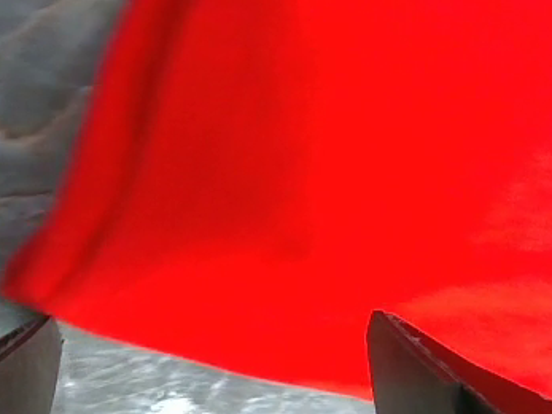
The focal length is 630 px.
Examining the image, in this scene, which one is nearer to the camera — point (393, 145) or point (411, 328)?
point (411, 328)

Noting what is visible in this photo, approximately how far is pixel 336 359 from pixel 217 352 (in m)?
0.039

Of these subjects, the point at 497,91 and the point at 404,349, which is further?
the point at 497,91

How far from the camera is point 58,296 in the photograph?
14.3 centimetres

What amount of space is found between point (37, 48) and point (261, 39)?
45 millimetres

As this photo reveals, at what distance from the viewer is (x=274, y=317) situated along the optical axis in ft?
0.559

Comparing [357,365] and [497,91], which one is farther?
[357,365]

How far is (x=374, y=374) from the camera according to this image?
5.66 inches

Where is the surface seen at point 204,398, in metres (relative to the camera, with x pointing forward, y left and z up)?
(0.179, 0.021, -0.056)

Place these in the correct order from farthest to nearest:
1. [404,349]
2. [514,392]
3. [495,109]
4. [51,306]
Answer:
[495,109]
[51,306]
[404,349]
[514,392]

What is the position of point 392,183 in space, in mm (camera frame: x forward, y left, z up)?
(164, -29, 6)

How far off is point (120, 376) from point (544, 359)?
14.5cm

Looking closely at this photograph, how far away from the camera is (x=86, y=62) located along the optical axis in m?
0.122

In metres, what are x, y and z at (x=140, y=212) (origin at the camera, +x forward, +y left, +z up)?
(0.141, 0.031, -0.001)

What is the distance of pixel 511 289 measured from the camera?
0.197 meters

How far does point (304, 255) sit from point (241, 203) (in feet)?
0.084

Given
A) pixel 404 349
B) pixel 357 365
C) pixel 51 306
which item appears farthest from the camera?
pixel 357 365

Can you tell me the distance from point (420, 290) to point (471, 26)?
0.244ft

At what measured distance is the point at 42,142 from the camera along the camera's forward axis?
0.413ft

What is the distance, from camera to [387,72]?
0.488 ft

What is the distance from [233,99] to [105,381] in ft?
0.271

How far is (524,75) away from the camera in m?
0.163

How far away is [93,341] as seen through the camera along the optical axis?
0.505 ft
